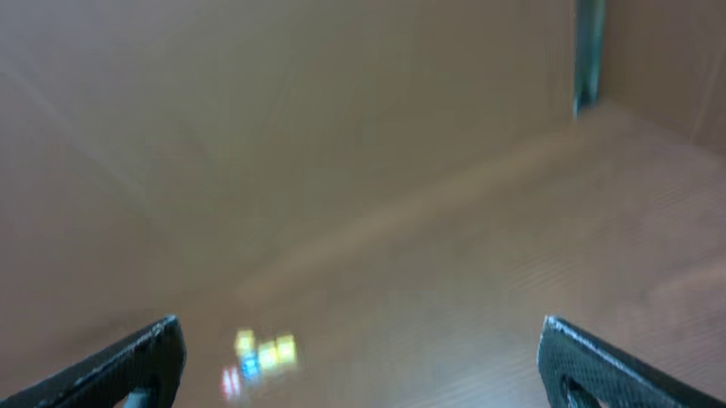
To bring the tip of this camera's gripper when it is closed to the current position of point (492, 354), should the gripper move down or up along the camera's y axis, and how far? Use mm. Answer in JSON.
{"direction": "down", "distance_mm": 166}

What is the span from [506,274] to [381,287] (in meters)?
0.201

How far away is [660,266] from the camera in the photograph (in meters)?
0.480

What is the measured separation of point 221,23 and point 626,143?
68.8 centimetres

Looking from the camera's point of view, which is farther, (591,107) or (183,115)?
(591,107)

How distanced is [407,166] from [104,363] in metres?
0.671

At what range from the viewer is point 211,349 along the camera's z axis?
67.3cm

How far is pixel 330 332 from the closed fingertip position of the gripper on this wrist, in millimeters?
540

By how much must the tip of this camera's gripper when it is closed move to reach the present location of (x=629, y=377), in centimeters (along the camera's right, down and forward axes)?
(4.8, -0.4, -3.0)

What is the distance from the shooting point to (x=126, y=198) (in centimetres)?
61.1

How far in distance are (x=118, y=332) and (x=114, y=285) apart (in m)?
0.154

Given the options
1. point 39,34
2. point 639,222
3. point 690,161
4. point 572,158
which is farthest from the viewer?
point 572,158

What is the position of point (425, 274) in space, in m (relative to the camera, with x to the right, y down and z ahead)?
(0.110, 0.120, 0.610)

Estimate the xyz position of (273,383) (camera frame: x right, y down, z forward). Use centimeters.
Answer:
(-13.5, 28.6, 57.6)

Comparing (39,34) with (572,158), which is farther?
(572,158)

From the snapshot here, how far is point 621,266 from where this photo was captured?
1.638 feet

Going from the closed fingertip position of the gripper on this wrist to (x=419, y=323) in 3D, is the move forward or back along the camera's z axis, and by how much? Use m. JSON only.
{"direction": "forward", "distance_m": 0.460}

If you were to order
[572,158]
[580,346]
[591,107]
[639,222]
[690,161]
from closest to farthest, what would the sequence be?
1. [580,346]
2. [639,222]
3. [690,161]
4. [572,158]
5. [591,107]

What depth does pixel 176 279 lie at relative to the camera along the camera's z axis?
743 millimetres

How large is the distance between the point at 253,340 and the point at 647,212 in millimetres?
661

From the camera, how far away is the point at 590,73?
29.00 inches

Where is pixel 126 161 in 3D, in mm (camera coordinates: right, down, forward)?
(-366, -64, 573)

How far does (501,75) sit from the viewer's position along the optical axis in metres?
0.650

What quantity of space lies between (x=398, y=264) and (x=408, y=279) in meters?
0.038

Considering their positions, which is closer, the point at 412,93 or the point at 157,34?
the point at 157,34

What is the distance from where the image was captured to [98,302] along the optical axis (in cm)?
73.3

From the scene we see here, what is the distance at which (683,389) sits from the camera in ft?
0.195
